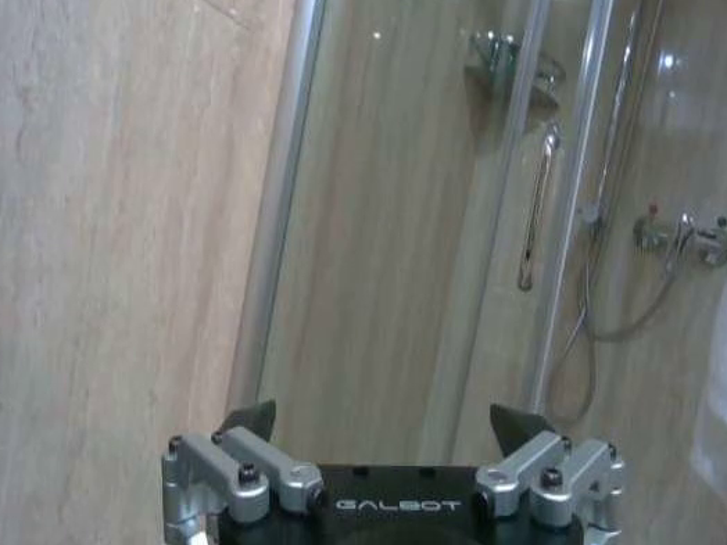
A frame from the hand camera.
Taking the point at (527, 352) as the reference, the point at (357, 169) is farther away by 12 cm.
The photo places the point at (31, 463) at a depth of 54 cm.
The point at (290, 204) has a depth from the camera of 74 cm.
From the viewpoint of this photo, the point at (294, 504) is 13 cm away.
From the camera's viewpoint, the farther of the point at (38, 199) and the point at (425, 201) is the point at (425, 201).
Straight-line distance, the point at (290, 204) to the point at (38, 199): 34 cm.
